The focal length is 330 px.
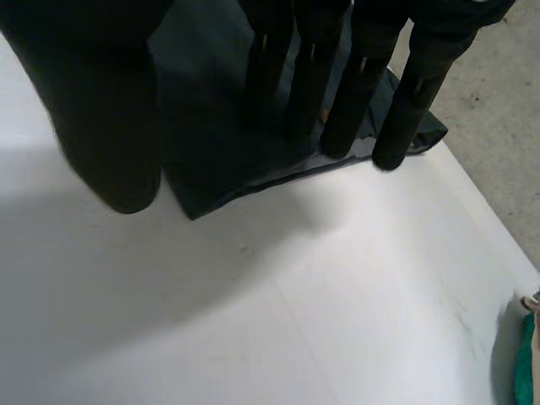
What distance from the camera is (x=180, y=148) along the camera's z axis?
15.4cm

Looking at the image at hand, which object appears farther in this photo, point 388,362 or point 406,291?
point 406,291

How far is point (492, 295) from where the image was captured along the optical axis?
0.32 meters

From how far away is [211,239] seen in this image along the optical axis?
141 millimetres

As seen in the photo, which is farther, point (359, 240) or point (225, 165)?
point (359, 240)

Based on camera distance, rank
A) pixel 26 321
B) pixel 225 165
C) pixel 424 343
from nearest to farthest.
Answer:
pixel 26 321, pixel 225 165, pixel 424 343

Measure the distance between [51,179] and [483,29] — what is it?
2.119 feet

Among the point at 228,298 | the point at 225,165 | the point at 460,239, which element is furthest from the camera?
the point at 460,239

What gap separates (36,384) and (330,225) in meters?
0.15

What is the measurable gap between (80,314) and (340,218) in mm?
155

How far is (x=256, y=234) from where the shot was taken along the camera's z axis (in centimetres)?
15.9

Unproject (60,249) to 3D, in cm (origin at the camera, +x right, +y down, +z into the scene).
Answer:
(-6.6, 1.6, 10.5)

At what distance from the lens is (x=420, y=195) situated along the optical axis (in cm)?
33.2

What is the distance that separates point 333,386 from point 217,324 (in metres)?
0.06

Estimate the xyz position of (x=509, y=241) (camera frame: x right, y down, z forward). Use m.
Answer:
(0.368, 0.064, 0.500)

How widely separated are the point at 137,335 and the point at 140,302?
0.01m

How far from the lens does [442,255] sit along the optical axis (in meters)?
0.29

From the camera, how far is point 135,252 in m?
0.12

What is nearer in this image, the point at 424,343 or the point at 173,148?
the point at 173,148

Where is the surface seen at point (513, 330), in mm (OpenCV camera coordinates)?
(226, 120, 302)

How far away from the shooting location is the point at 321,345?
14.8cm

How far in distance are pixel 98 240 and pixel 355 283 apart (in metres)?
0.14

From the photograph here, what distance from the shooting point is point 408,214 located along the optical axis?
11.24 inches
